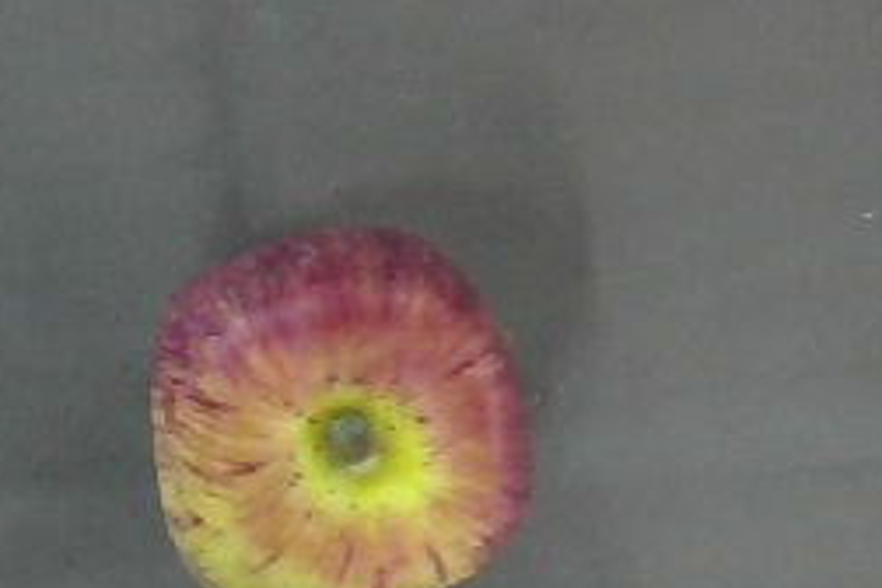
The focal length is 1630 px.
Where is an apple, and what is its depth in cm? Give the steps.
Pixel: (341, 435)
Edges: (154, 464), (518, 391)
Size in pixels = √((518 − 154)² + (464 − 391)²) = 371 px
True size ≈ 6.0 cm
Depth = focal length × true size / size in pixels = 1630 × 6.0 / 371 = 26.4 cm
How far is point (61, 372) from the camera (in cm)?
32.0
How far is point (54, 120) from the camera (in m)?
0.314
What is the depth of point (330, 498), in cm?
25.9
